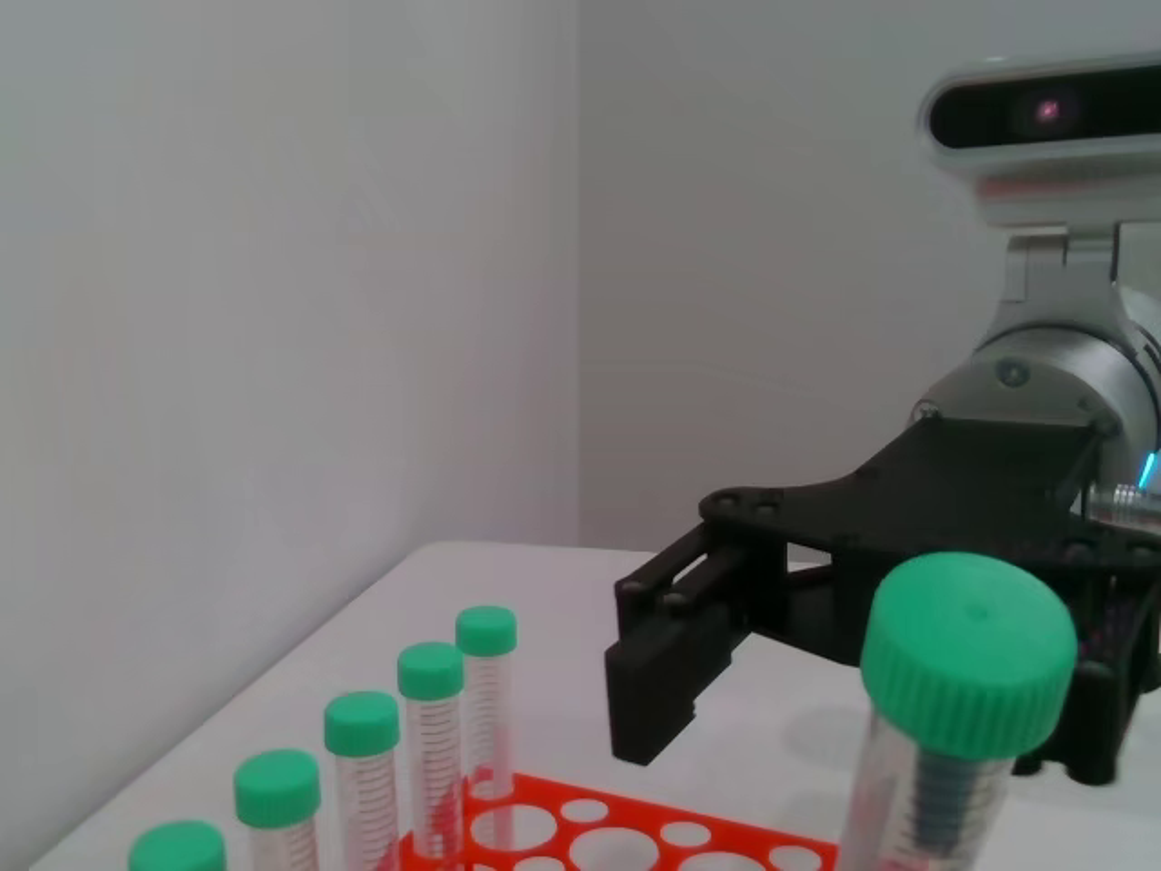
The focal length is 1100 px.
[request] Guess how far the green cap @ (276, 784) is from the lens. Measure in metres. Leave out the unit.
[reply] 0.273
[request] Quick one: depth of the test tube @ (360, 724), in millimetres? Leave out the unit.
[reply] 303
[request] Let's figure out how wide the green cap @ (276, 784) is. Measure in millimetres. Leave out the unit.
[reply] 20
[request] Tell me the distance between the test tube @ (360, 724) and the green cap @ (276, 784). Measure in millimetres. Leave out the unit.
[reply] 34
